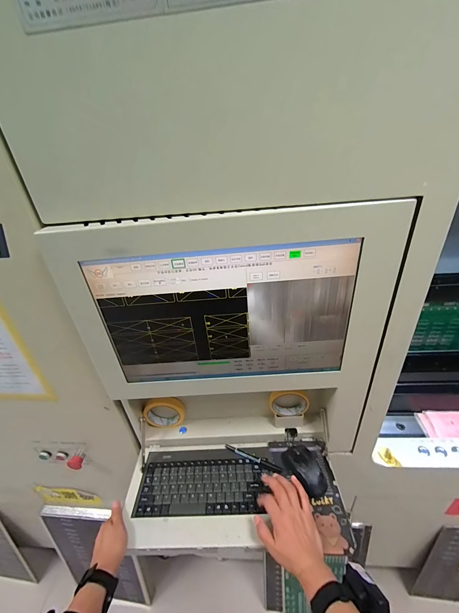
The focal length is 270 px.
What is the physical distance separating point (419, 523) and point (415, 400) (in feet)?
1.132

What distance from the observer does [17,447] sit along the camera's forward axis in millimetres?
884

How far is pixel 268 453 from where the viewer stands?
24.42 inches

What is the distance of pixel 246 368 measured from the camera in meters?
0.499

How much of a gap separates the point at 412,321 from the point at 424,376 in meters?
0.624

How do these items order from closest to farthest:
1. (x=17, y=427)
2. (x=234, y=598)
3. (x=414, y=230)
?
(x=414, y=230) → (x=17, y=427) → (x=234, y=598)

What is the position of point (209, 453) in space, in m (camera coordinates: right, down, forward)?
(-0.047, 0.349, 0.633)

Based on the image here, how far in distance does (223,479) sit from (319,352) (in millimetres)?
354

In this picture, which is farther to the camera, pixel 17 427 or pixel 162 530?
pixel 17 427

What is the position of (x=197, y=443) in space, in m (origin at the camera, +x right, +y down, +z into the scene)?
(-0.078, 0.336, 0.654)

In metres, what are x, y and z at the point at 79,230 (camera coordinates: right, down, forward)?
(-0.208, -0.105, 0.370)

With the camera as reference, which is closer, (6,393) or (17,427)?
(6,393)

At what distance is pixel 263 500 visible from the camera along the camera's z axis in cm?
50.3

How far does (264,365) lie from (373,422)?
0.937 feet

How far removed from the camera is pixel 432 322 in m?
0.849

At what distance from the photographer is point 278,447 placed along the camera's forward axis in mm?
629

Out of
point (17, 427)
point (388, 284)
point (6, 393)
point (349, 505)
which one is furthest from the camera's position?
point (17, 427)

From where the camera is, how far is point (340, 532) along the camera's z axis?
478 millimetres

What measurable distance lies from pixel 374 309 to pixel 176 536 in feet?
1.778

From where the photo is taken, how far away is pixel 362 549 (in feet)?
2.706

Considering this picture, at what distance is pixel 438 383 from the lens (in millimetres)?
892

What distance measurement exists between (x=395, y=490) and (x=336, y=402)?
17.70 inches

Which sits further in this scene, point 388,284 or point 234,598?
point 234,598
